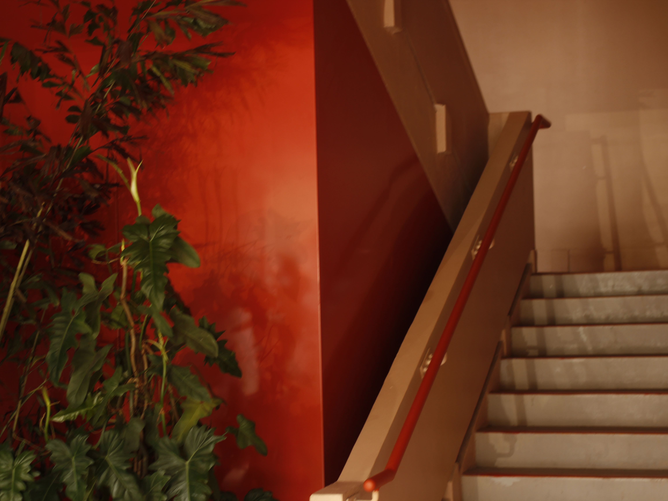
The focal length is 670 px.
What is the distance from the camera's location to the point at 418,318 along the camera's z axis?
2.80 m

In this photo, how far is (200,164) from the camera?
2636mm

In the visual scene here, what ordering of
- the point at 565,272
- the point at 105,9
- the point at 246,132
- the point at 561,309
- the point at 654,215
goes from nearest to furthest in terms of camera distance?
the point at 105,9 → the point at 246,132 → the point at 561,309 → the point at 565,272 → the point at 654,215

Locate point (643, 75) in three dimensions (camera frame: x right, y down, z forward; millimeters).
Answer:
(3103, -1756, 6705)

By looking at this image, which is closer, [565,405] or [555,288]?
[565,405]

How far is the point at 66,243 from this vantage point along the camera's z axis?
8.77 ft

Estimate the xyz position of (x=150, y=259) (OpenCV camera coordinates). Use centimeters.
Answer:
(-53, 3, 196)

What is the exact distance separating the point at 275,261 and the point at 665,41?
584 cm

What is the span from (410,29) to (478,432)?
2086 mm

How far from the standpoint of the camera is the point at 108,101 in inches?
104

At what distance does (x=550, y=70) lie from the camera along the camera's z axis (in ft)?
22.8

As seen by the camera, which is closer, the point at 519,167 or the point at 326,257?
the point at 326,257

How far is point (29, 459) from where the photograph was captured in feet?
6.69

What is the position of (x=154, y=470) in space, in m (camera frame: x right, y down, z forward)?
(-0.55, 0.67, 2.06)

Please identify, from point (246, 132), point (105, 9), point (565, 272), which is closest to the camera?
point (105, 9)

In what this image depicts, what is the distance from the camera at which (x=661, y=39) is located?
263 inches

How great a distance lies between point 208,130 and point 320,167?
0.48 meters

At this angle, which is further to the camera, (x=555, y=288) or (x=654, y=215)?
(x=654, y=215)

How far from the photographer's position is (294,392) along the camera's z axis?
2.47m

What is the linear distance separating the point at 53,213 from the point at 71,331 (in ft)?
2.03

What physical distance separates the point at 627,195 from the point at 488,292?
3791 mm

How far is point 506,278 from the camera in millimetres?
4076

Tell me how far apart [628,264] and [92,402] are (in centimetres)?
586
